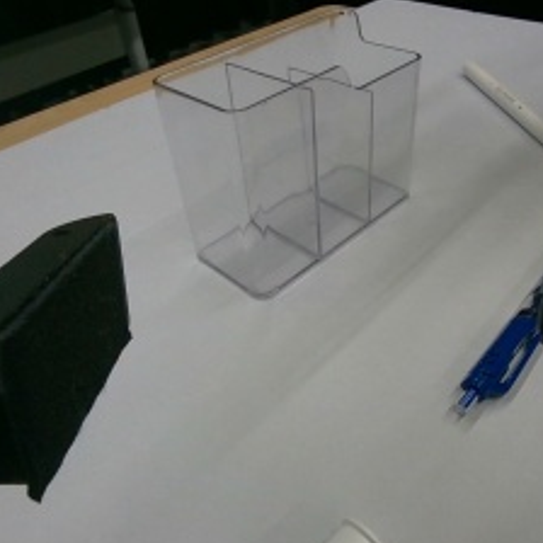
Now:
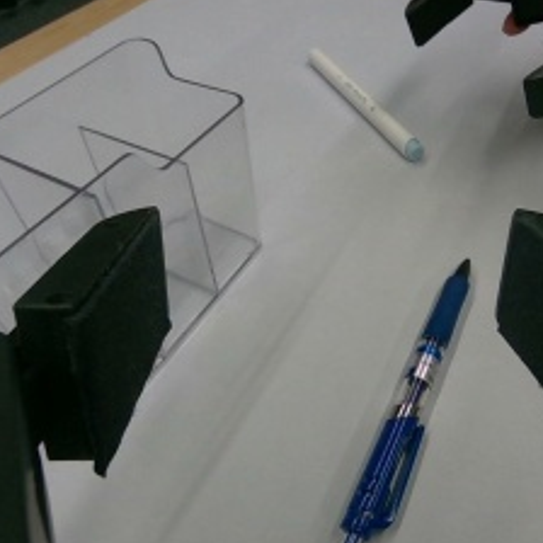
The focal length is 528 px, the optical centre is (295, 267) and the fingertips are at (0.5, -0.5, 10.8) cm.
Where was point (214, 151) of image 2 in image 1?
[391, 94]
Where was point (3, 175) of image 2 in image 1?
[235, 79]
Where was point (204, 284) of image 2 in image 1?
[358, 214]
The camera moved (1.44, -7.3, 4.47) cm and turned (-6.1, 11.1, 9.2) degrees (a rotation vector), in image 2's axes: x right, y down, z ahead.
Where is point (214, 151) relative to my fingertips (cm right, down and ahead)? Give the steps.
In image 1: (391, 94)
Lens distortion: small
With the camera's turn undone = (391, 94) rotated by (6.1, -11.1, -9.2) degrees = (256, 26)
Parallax in y = 26 - 151 = -125 px
Pixels from centre = 26 - 267 = -241 px
Depth = (focal length * move down - pixels from centre * move ahead) / parallax = (528 * (-7.3) - (-241) * 4.47) / (-125) = (-3854.4 - (-1077.27)) / (-125) = -2777.13 / (-125) = 22.2 cm
Right of the camera = (x - centre x) * depth / focal length = (214 - 295) * 22.2 / 528 = -3.4 cm
Down from the camera = (y - centre y) * depth / focal length = (151 - 267) * 22.2 / 528 = -4.9 cm
Offset = (right, down, depth) - fingertips = (-3.4, -4.9, 22.2) - (0.5, -0.5, 10.8) = (-3.9, -4.4, 11.4) cm
Between the fingers? no
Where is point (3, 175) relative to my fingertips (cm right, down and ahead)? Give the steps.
In image 1: (235, 79)
Lens distortion: small
With the camera's turn undone = (235, 79) rotated by (6.1, -11.1, -9.2) degrees = (85, 24)
Parallax in y = 24 - 175 = -151 px
Pixels from centre = 24 - 267 = -243 px
Depth = (focal length * move down - pixels from centre * move ahead) / parallax = (528 * (-7.3) - (-243) * 4.47) / (-151) = (-3854.4 - (-1086.21)) / (-151) = -2768.19 / (-151) = 18.3 cm
Right of the camera = (x - centre x) * depth / focal length = (3 - 295) * 18.3 / 528 = -10.1 cm
Down from the camera = (y - centre y) * depth / focal length = (175 - 267) * 18.3 / 528 = -3.2 cm
Offset = (right, down, depth) - fingertips = (-10.1, -3.2, 18.3) - (0.5, -0.5, 10.8) = (-10.6, -2.7, 7.5) cm
Between the fingers? no
